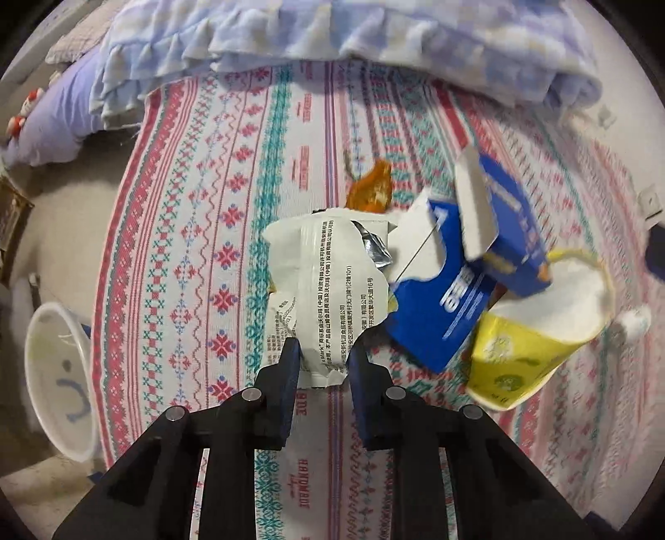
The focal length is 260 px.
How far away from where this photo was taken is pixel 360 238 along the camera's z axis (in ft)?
0.40

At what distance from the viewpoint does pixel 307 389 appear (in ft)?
0.46

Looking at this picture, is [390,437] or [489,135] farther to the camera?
[489,135]

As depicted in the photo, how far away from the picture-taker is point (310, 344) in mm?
120

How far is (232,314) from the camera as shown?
0.491 ft

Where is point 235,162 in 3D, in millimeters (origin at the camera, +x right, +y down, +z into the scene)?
(-70, -93, 176)

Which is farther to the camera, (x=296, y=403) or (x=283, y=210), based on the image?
(x=283, y=210)

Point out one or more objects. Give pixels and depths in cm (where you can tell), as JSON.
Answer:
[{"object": "torn blue carton", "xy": [453, 303], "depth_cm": 12.8}, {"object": "white printed wrapper", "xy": [328, 287], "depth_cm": 12.0}, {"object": "orange scrap", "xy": [372, 189], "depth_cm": 14.9}, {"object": "patterned rug", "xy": [200, 233], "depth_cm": 16.3}, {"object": "yellow cup", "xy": [520, 353]}, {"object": "white bin", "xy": [58, 382]}]

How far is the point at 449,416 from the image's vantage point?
0.229 ft

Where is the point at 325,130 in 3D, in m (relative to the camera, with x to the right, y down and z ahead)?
(0.000, -0.122, 0.182)

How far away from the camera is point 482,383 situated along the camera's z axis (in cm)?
12.1

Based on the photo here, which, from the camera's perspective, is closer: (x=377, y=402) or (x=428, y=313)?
(x=377, y=402)

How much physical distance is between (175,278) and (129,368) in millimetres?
79

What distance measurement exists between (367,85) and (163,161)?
207 mm

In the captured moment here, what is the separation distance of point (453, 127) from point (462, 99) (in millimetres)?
63

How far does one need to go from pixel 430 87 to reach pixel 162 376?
35.7 cm

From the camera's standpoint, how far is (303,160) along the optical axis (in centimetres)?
17.5

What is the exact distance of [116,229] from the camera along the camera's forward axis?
0.17 m
